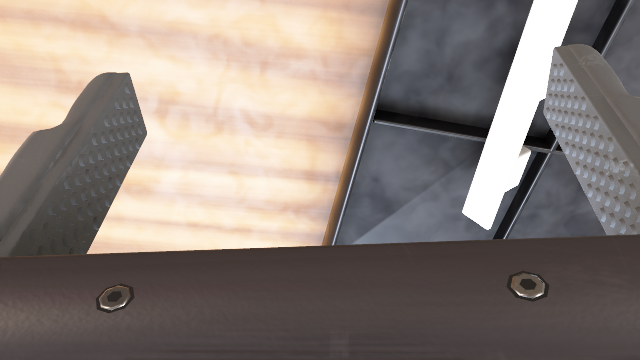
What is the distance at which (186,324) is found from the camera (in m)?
0.070

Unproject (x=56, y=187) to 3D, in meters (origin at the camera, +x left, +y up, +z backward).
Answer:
(0.053, -0.002, -0.120)

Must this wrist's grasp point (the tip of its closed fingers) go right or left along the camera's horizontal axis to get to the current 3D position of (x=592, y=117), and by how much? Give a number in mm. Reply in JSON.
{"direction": "right", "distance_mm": 54}

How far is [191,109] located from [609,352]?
1.524 feet

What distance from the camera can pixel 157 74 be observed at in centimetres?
47.9

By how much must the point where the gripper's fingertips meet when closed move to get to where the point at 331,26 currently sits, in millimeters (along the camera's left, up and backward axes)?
(-4, 93, -292)

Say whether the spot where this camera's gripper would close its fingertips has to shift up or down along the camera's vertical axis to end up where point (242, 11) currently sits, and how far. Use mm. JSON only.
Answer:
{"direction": "up", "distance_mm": 102}

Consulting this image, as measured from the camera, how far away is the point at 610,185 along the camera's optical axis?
118 mm

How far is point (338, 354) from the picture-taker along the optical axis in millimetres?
65

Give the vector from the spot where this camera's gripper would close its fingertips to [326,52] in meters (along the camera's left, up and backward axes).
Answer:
(0.000, 0.076, -0.305)

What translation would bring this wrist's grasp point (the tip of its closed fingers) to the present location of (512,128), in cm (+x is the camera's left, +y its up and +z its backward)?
(-13.9, 1.4, -28.2)

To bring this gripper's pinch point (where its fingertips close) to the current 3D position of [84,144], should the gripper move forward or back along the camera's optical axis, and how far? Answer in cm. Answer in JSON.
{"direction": "back", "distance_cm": 2.9}

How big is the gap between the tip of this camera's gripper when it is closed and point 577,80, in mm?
60

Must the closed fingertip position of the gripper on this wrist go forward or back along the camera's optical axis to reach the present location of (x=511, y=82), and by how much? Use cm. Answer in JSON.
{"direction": "forward", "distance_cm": 27.1}

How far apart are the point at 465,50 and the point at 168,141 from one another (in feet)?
0.853

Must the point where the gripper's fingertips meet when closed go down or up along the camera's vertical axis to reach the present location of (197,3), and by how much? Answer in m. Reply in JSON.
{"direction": "up", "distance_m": 0.107}

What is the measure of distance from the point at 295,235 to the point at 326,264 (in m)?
0.514

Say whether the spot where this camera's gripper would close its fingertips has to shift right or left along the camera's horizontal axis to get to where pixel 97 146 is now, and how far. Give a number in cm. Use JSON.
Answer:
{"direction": "left", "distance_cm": 5.7}

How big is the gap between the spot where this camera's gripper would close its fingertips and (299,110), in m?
0.340

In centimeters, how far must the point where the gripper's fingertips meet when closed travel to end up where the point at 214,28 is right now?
31.9
